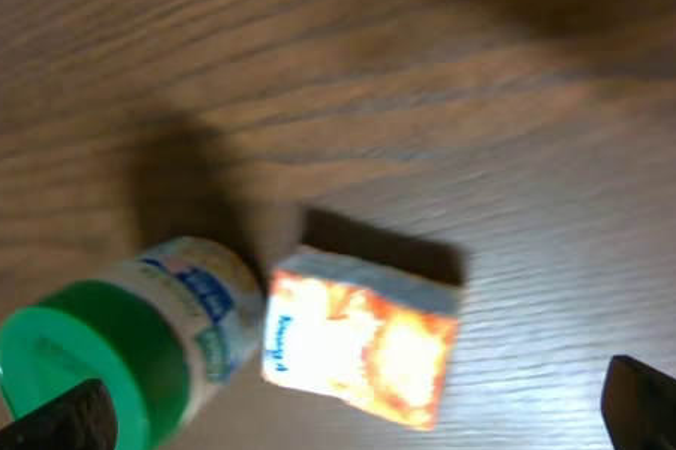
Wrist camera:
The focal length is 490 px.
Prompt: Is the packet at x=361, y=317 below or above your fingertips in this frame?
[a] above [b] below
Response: [a] above

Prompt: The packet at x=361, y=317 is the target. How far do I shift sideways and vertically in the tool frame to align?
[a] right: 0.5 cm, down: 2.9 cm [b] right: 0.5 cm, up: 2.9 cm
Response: [a] right: 0.5 cm, down: 2.9 cm

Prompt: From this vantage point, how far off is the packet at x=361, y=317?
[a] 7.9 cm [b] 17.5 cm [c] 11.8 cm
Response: [b] 17.5 cm

